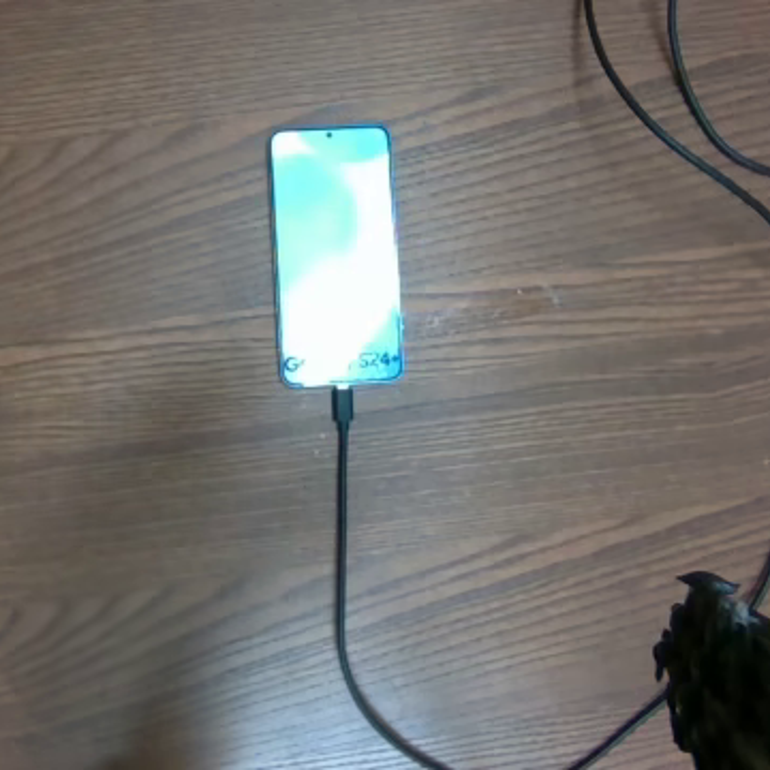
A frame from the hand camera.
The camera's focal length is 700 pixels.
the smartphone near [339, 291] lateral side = right
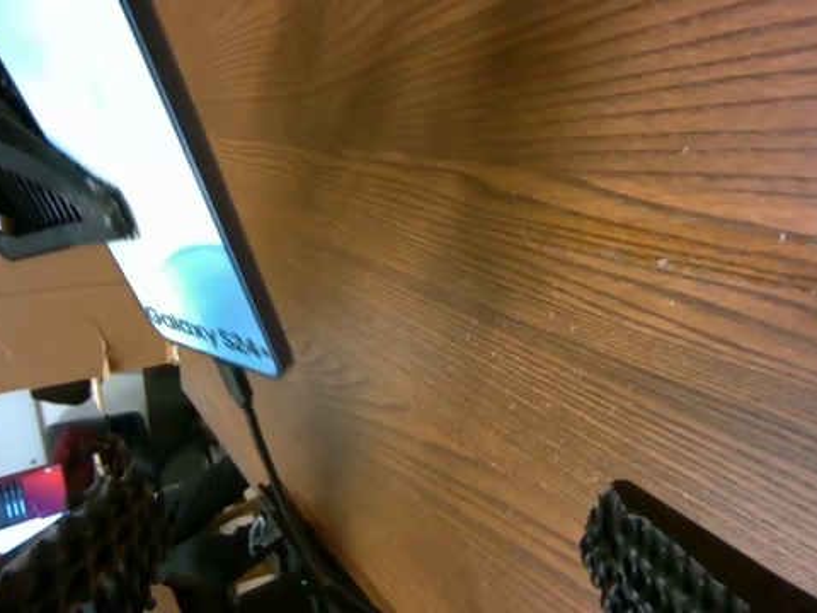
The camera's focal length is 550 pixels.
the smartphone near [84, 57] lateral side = left
